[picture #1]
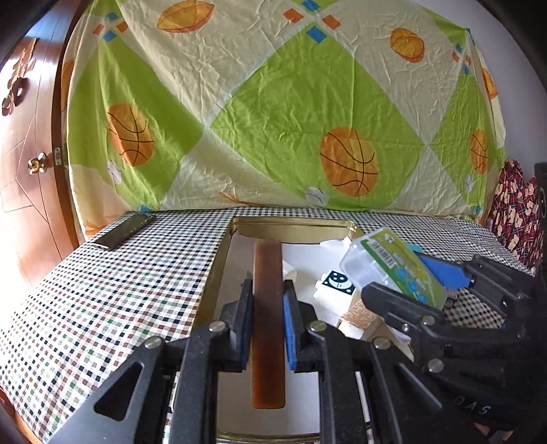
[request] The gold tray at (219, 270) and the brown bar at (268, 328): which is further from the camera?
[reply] The gold tray is deeper.
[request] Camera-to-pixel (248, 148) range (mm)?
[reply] About 416mm.
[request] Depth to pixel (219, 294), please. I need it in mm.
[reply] Close to 220mm.
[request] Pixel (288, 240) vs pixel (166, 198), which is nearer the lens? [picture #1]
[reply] Pixel (288, 240) is the nearer one.
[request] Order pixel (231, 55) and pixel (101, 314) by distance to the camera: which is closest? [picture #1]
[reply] Looks like pixel (101, 314).
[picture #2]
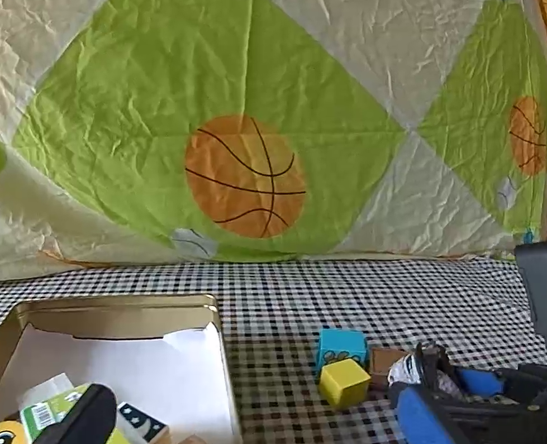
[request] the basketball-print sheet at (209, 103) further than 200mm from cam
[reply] yes
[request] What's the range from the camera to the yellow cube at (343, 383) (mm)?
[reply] The depth is 225mm.
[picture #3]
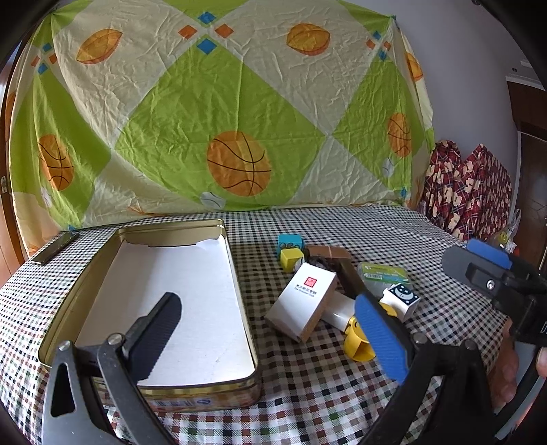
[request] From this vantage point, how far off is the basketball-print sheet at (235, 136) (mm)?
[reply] Estimated at 437mm.
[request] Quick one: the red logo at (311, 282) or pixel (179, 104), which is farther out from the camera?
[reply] Looks like pixel (179, 104).
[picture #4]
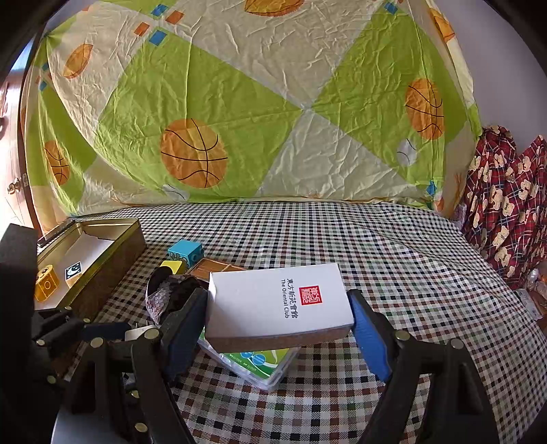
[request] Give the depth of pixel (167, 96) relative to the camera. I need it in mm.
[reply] Pixel (167, 96) sits about 325mm away.
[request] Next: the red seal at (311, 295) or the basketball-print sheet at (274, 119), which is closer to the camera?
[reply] The red seal is closest.
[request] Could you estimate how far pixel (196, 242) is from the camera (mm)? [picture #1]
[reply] Roughly 348mm.
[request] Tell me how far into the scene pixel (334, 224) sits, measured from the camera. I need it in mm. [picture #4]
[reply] Close to 375mm.
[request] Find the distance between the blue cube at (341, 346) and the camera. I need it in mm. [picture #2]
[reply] About 259mm.
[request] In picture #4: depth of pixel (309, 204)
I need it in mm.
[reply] Maybe 454mm.
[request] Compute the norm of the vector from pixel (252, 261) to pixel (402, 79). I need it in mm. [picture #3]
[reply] Around 798mm.
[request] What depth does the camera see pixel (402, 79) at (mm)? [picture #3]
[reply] I'd estimate 472mm.
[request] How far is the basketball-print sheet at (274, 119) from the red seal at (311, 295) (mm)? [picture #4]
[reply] It comes to 370mm.
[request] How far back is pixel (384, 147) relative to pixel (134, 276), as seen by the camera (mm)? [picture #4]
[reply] The gap is 149mm.
